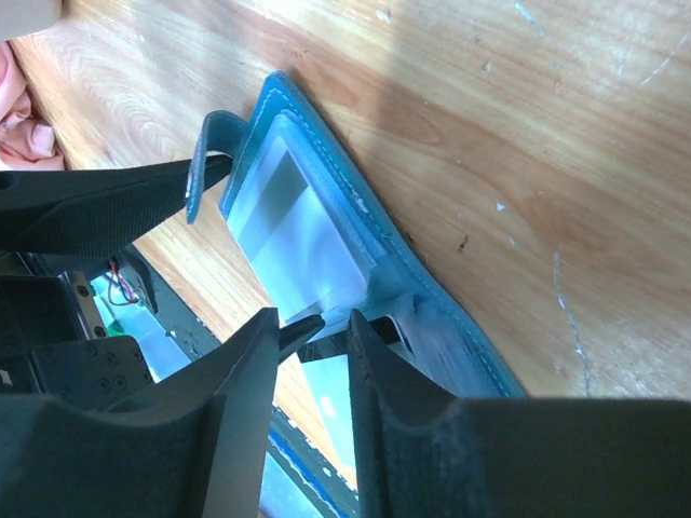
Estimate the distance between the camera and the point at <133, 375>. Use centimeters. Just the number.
18.6
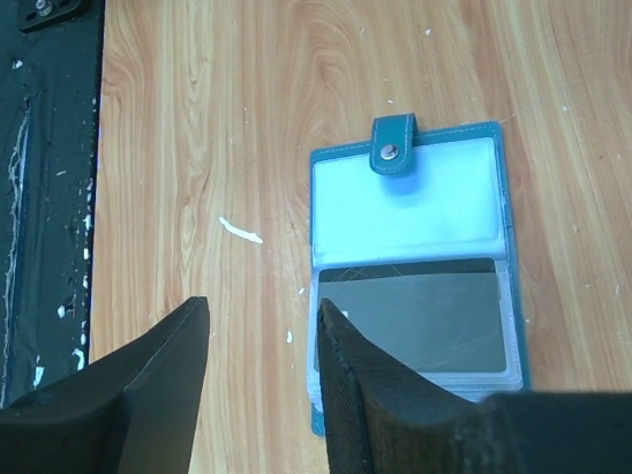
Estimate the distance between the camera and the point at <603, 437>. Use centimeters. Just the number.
3.3
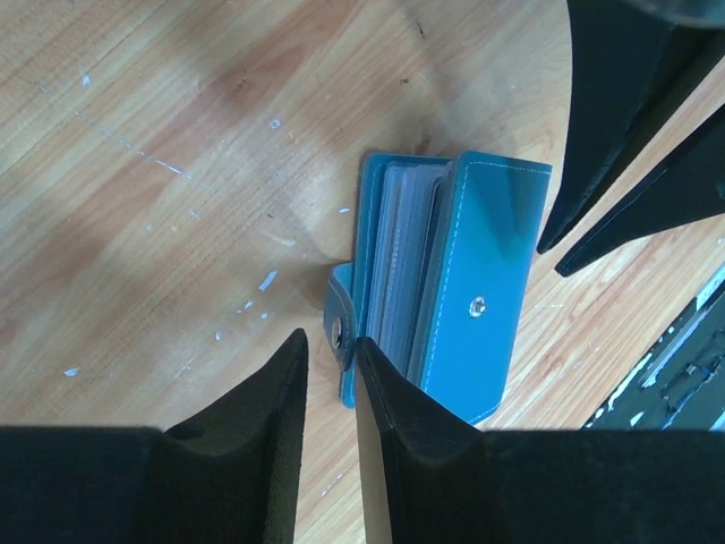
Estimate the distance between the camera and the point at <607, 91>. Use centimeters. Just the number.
10.4
